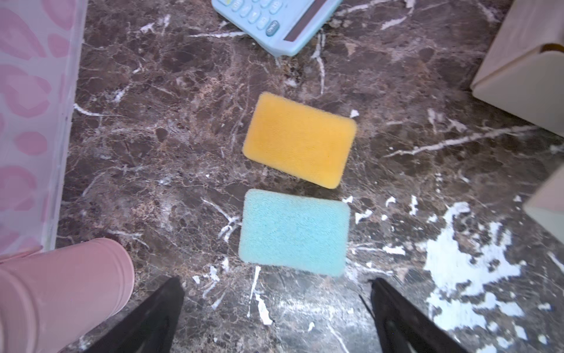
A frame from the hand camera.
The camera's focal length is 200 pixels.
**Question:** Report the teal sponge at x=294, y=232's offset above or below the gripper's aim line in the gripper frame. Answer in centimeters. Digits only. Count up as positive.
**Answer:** -5.2

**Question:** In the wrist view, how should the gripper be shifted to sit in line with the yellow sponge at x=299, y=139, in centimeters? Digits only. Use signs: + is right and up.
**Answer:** (2.5, 2.7)

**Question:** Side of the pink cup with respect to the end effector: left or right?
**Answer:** left

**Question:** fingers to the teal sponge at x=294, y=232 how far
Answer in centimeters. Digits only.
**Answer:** 11.0

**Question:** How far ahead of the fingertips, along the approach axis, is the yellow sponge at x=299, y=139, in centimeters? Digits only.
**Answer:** 13.9

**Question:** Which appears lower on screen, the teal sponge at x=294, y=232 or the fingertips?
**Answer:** the fingertips

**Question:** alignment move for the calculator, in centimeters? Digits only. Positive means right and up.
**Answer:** (0.0, 13.2)

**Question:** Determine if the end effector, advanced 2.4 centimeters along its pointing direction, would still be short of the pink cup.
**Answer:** yes

